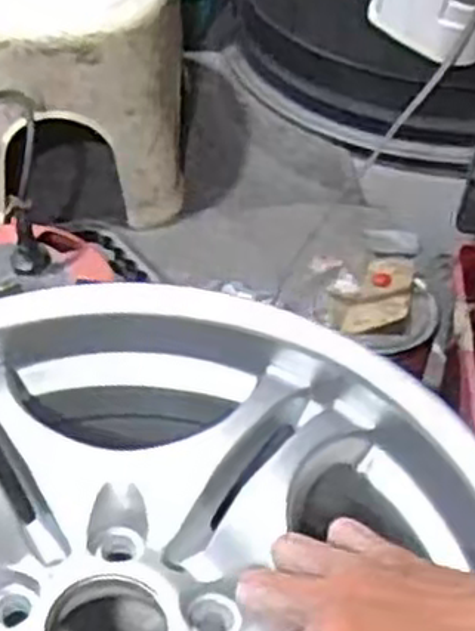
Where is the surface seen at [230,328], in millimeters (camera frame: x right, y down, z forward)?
(-6, 9, 646)

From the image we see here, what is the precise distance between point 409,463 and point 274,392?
0.308 ft

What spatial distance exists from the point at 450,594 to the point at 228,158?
2.334 ft

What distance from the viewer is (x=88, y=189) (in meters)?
1.041

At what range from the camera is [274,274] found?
991 millimetres

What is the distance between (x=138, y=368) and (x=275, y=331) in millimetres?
97

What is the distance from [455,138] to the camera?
1066 millimetres

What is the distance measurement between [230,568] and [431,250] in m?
0.552

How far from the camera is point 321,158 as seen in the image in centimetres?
109.5

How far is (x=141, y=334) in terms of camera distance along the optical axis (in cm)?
65.1

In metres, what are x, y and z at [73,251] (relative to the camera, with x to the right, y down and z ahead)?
(-0.150, -0.058, 0.879)

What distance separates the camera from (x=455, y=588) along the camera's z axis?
445 millimetres

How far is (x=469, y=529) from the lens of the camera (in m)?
0.569

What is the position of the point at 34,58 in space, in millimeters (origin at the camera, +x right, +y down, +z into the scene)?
(-183, -232, 868)

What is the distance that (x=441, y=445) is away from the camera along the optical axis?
0.586m

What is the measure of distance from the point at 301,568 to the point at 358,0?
0.681 m

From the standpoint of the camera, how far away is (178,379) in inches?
26.02
